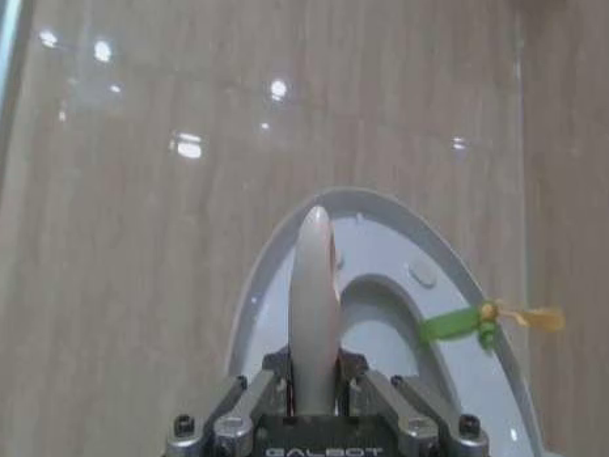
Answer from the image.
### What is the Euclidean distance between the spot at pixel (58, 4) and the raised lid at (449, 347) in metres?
0.842

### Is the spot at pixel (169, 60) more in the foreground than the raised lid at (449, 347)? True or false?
false

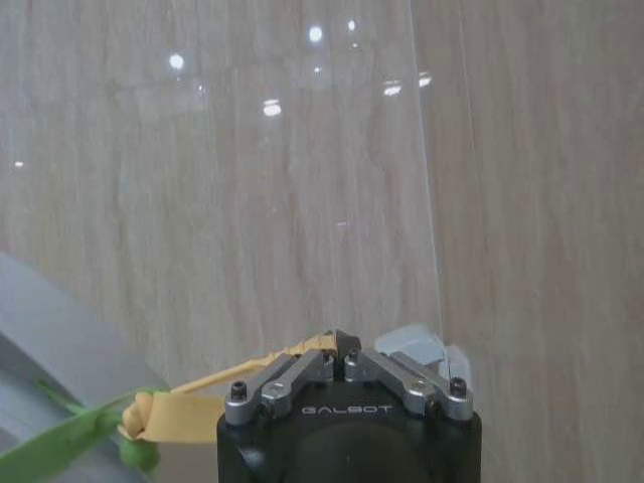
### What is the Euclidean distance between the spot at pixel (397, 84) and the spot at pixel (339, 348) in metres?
0.653

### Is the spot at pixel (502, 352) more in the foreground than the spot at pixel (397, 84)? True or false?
true

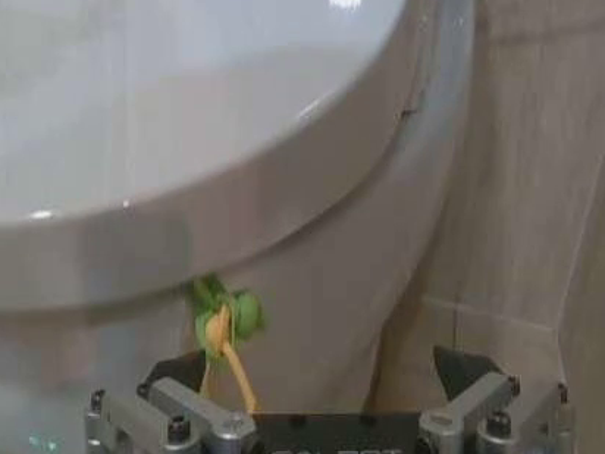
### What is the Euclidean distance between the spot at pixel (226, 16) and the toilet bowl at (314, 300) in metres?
0.162

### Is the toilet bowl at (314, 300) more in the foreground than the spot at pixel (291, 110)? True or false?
false

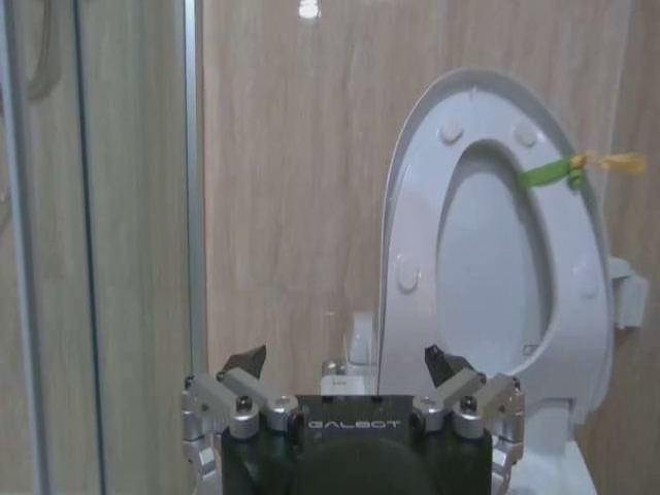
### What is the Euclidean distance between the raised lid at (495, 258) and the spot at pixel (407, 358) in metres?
0.220

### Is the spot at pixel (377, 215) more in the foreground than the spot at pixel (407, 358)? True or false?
false

